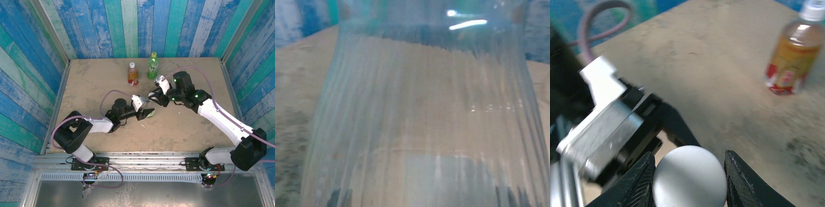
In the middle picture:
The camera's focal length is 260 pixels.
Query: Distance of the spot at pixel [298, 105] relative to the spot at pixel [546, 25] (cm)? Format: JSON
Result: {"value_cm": 52.6}
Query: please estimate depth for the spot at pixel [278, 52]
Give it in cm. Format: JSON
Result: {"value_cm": 57.2}
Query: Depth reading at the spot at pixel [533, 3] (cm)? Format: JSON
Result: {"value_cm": 55.4}
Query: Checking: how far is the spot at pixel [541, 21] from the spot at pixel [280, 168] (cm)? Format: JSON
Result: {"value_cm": 56.8}
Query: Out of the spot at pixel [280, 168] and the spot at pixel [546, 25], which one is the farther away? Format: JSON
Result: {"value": "spot at pixel [546, 25]"}
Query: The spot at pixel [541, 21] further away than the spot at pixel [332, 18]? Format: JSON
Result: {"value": false}
